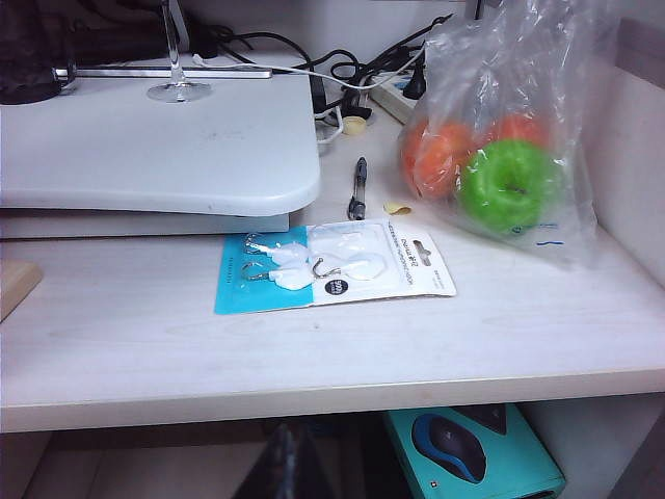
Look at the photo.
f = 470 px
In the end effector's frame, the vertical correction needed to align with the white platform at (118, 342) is 0.133 metres down.
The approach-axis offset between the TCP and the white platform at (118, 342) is 0.167 metres.
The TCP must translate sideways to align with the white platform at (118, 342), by 0.138 metres left.
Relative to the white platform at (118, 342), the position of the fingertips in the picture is lower.
